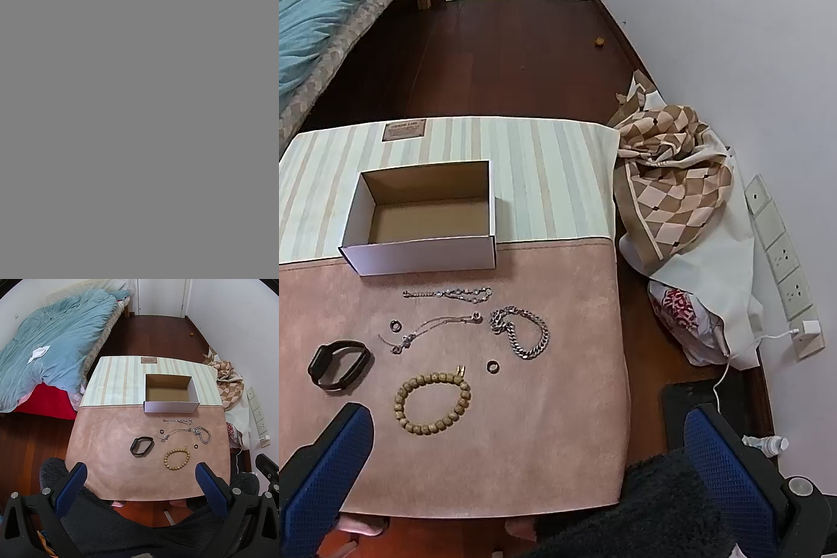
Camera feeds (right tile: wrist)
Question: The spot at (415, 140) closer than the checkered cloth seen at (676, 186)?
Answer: yes

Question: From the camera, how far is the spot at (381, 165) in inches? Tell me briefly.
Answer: About 20.1 inches from the camera.

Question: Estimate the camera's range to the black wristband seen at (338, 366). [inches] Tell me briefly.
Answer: It's roughly 14.3 inches from the lens.

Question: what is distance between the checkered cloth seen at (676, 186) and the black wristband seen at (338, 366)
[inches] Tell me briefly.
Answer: ~31.8 inches

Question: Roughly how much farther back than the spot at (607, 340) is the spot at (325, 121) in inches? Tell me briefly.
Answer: Around 30.4 inches, I think.

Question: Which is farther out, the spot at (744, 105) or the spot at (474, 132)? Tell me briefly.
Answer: the spot at (744, 105)

